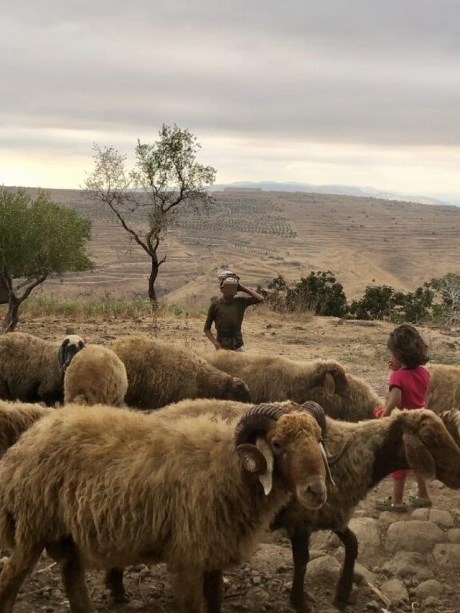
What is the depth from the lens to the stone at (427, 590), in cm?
511.3
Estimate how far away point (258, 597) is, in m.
4.95
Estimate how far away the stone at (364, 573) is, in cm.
530.9
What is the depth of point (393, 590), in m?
5.11
